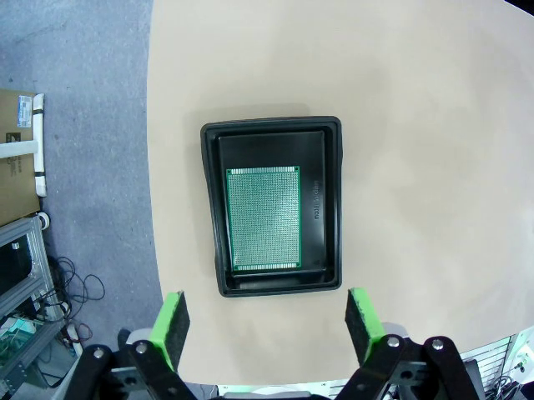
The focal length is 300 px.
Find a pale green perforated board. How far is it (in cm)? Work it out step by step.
Position in the image: (264, 195)
Endpoints: (262, 168), (267, 268)
Size in pixels = √((267 − 262)² + (268 − 168)²) = 100 px
Actual size ≈ 11.6 cm
Distance from the camera = focal length × actual size ÷ size in pixels = 300 × 11.6 ÷ 100 = 34.8 cm
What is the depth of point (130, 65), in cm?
106.3
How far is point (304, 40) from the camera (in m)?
0.292
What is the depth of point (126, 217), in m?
1.213
